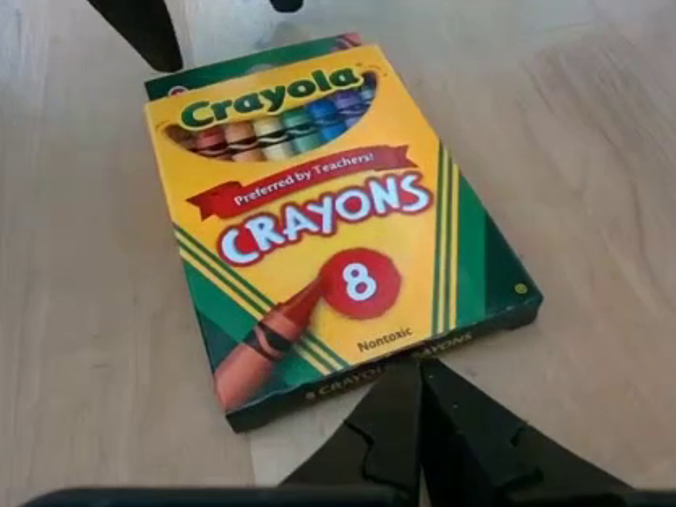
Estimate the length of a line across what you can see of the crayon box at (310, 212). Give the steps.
Real size ≈ 7.1 cm
Edge pixels: (183, 261), (451, 159)
Size in pixels = √((451 − 183)² + (261 − 159)²) = 287 px
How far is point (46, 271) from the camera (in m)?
0.131
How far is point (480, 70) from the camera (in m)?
0.171
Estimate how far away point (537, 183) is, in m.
0.145
